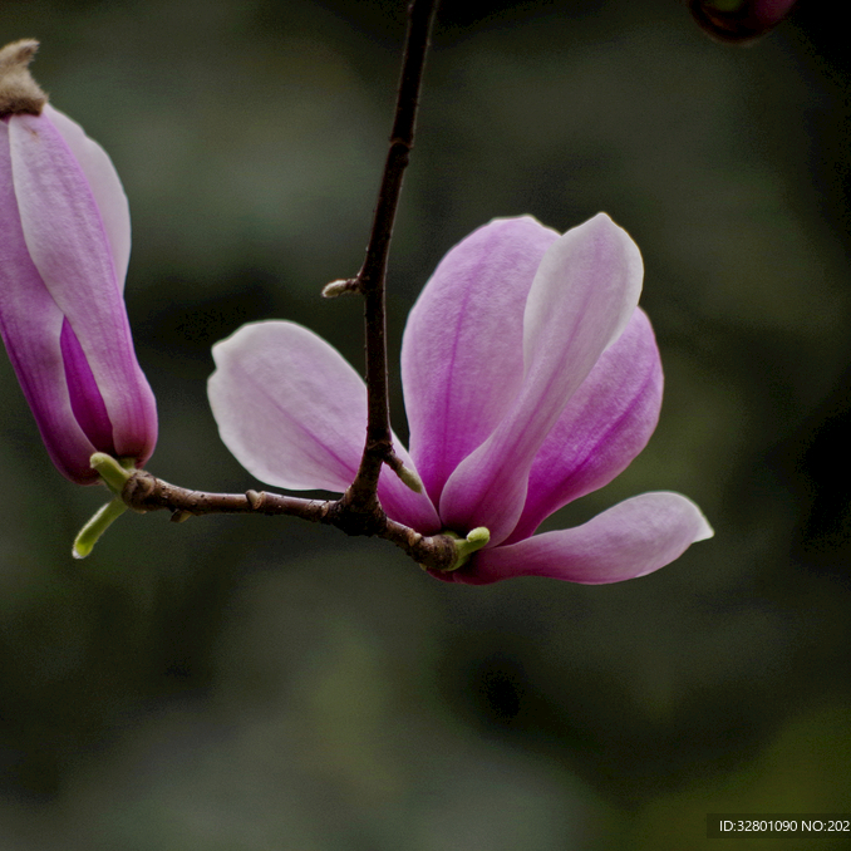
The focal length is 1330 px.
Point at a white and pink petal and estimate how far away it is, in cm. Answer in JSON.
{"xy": [551, 368], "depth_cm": 23.8}
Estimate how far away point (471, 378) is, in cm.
25.4
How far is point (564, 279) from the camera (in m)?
0.236
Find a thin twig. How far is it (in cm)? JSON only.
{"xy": [279, 503], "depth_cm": 23.9}
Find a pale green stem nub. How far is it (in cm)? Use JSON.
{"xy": [107, 511], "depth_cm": 24.7}
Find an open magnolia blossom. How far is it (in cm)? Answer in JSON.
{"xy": [486, 404], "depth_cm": 25.4}
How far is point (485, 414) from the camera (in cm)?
25.5
